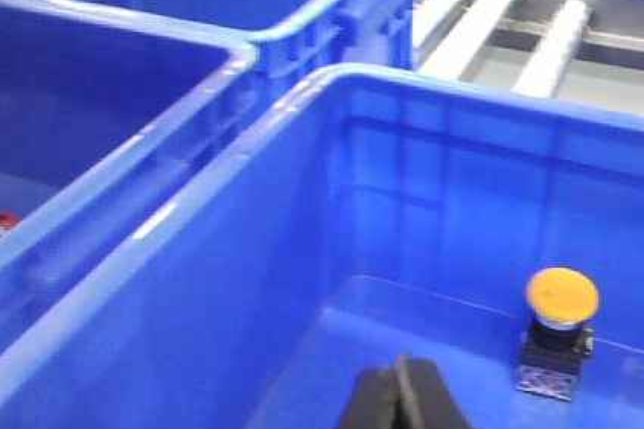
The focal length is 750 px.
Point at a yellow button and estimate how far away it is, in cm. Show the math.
Location: (562, 294)
Endpoints: (527, 295), (597, 295)
Apparent span = 597 - 527 = 70 px
Actual span: about 3.8 cm
Depth = focal length * actual span / apparent span = 750 * 3.8 / 70 = 40.7 cm
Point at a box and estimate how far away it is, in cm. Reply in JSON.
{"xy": [376, 224], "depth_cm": 50.5}
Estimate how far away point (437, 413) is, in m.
0.095
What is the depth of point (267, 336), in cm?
43.4
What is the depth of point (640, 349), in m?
0.480
